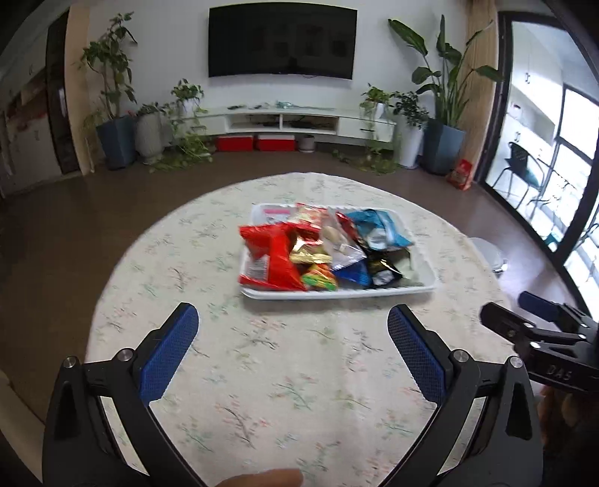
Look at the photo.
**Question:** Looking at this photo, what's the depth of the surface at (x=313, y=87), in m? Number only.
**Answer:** 1.85

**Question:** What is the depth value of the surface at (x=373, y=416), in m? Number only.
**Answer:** 0.17

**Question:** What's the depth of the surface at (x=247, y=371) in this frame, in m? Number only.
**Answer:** 0.21

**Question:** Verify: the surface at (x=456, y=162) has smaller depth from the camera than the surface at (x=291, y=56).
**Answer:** no

